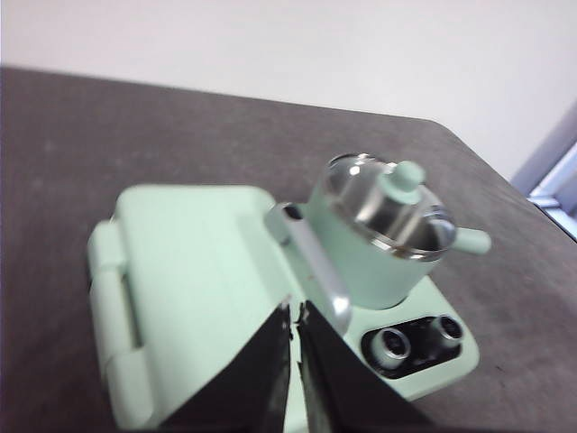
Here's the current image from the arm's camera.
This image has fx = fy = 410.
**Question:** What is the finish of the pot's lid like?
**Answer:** Shiny, see-through or mirror-like

**Question:** Determine the axial distance between the fingertips and the point at (369, 262). I need it in centimetres.
**Answer:** 24

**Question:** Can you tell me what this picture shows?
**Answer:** A pale green toy-like stove set with a lidded pot and two knobs sits on a dark surface, with a dark gripper reaching in from the bottom edge.

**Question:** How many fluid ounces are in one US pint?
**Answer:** There are 16 US fluid ounces in one US pint.

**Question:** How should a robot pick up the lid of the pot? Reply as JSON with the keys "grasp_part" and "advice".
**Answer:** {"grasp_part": "round knob on top", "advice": "Grip gently and lift straight up"}

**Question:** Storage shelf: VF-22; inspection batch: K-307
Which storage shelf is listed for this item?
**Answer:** The storage shelf listed is VF-22.

**Question:** How far do I shift left or right to line up with the point at (369, 262) (centimetres)? Positive means right.
**Answer:** 7

